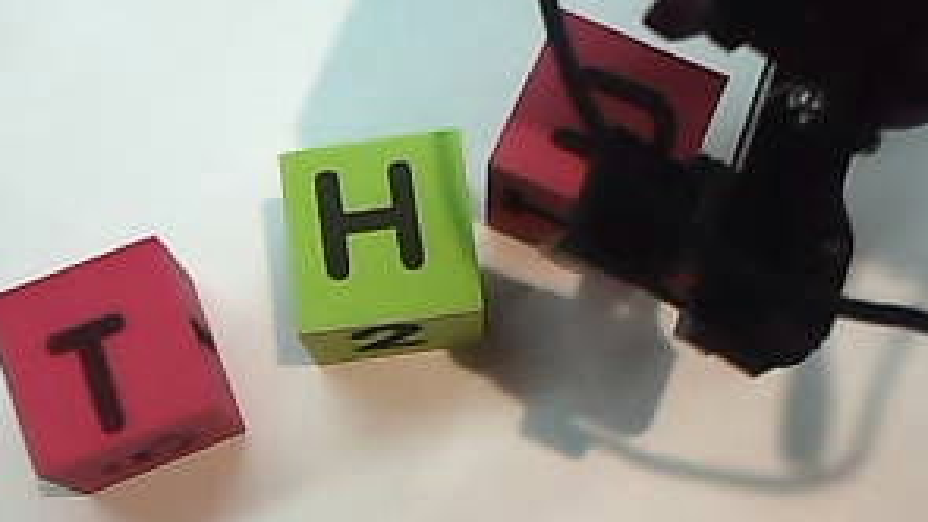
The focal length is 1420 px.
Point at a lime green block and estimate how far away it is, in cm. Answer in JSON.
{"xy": [379, 215], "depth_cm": 38.5}
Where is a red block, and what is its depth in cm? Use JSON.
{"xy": [105, 344], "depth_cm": 37.8}
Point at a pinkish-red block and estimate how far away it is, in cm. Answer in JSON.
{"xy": [665, 99], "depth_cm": 38.7}
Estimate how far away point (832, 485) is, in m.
0.41
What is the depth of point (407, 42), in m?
0.45
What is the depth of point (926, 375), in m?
0.42
